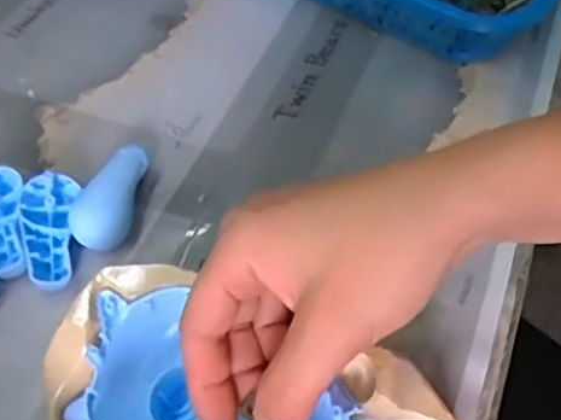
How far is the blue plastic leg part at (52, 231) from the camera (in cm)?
38.0
